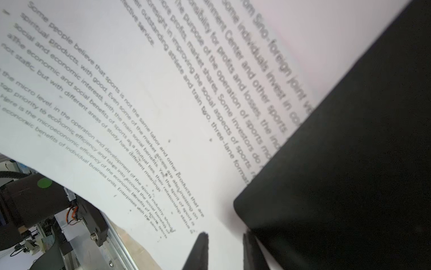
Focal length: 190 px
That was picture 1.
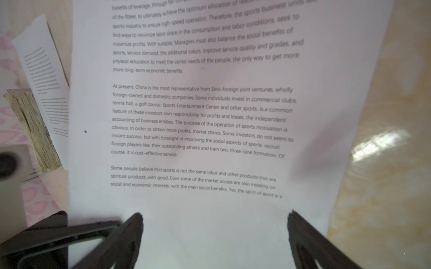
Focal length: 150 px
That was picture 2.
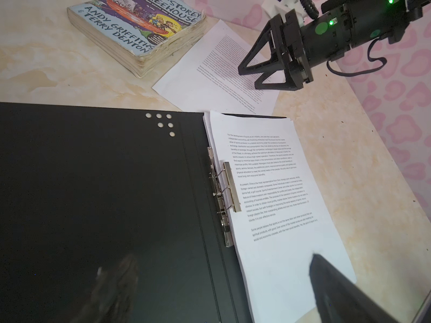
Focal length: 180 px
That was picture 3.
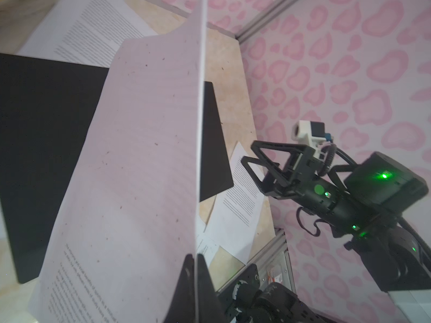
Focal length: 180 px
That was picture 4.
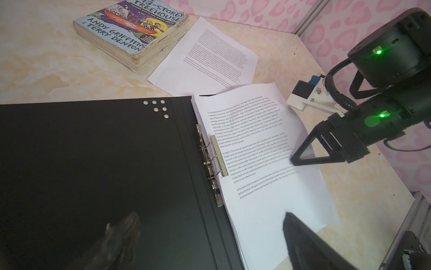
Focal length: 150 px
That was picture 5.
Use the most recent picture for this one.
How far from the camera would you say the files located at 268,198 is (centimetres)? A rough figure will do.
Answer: ~28 cm
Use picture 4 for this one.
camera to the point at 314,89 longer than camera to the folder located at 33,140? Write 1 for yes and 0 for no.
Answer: 1
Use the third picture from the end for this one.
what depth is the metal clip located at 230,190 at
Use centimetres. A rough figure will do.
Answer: ~25 cm
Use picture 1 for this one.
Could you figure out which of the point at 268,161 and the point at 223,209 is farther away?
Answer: the point at 223,209
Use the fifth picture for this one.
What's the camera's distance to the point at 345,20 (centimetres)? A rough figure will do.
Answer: ~59 cm
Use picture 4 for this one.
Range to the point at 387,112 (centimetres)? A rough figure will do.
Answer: ~53 cm
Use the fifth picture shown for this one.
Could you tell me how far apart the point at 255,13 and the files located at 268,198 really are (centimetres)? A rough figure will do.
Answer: ~61 cm
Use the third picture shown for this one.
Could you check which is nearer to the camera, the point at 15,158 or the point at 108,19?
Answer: the point at 15,158
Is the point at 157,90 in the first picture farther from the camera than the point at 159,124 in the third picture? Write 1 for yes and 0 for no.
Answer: 0
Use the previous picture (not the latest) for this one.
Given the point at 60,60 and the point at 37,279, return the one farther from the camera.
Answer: the point at 60,60
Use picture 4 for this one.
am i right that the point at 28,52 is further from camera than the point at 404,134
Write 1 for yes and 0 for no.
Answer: 0
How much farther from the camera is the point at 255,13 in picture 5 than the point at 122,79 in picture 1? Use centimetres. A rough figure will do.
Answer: 46 cm
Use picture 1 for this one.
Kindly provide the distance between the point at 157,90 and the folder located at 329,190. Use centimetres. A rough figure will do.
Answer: ~8 cm
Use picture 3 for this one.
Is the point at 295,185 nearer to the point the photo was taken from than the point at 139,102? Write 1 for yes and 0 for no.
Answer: 0
